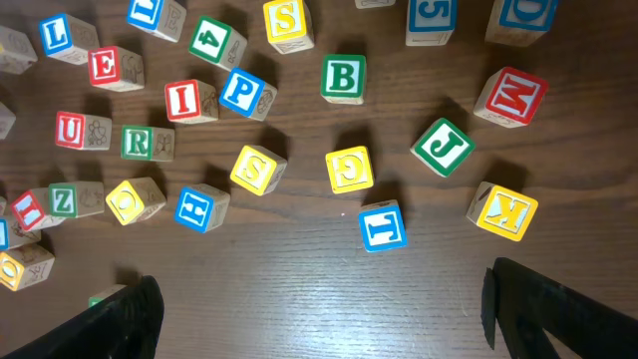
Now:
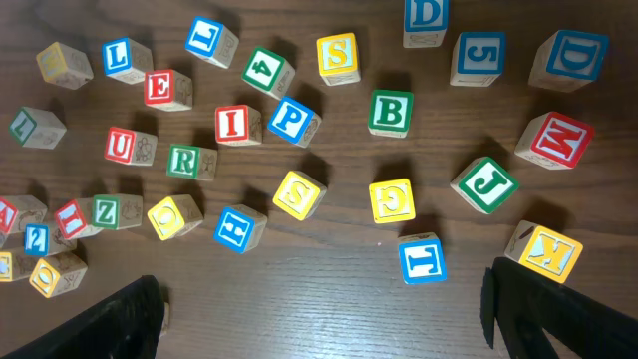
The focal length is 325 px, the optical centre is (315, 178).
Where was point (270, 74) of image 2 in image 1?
[218, 44]
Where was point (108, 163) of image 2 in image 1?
[61, 149]
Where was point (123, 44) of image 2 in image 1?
[60, 21]
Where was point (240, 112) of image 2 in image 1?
[190, 87]
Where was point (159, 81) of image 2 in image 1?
[104, 59]
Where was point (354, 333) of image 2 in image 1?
[323, 304]
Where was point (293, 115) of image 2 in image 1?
[244, 87]
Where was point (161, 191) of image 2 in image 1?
[122, 176]
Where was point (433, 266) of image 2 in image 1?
[393, 233]
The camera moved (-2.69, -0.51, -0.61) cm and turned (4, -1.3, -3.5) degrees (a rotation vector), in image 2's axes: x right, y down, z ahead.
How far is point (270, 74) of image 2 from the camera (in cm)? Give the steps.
Match in image 1: (218, 44)
Lens distortion: small
With the camera's turn undone = (218, 44) rotated by (-4, 1.3, 3.5) degrees = (236, 65)
Shift in x = 236 − 270 = -34 px
Pixels from centre = 236 − 315 = -79 px
Depth = (focal length × move right − pixels from centre × move ahead) ÷ shift = (325 × (-2.69) − (-79) × (-0.61)) ÷ (-34) = (-874.25 − 48.19) ÷ (-34) = -922.44 ÷ (-34) = 27.1 cm
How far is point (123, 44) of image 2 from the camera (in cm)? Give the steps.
Match in image 1: (60, 21)
Lens distortion: small
With the camera's turn undone = (60, 21) rotated by (-4, 1.3, 3.5) degrees = (88, 36)
Shift in x = 88 − 123 = -35 px
Pixels from centre = 88 − 315 = -227 px
Depth = (focal length × move right − pixels from centre × move ahead) ÷ shift = (325 × (-2.69) − (-227) × (-0.61)) ÷ (-35) = (-874.25 − 138.47) ÷ (-35) = -1012.72 ÷ (-35) = 28.9 cm
